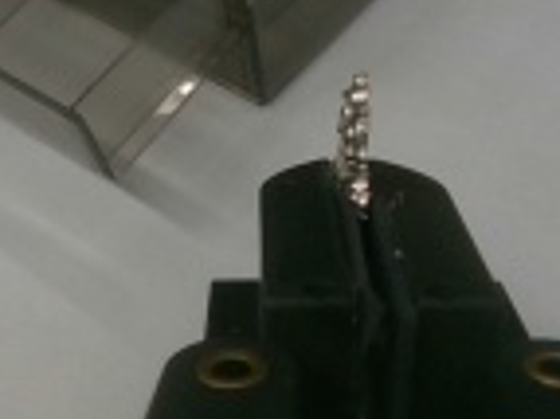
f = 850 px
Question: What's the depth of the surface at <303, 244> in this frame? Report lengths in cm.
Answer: Maybe 9 centimeters.

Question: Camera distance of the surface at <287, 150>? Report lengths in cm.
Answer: Around 29 centimeters.

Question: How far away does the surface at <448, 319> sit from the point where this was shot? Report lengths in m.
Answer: Close to 0.08 meters.

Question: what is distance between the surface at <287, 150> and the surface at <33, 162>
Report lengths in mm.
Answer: My estimate is 90 millimeters.

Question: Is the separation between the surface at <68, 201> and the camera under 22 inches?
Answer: yes

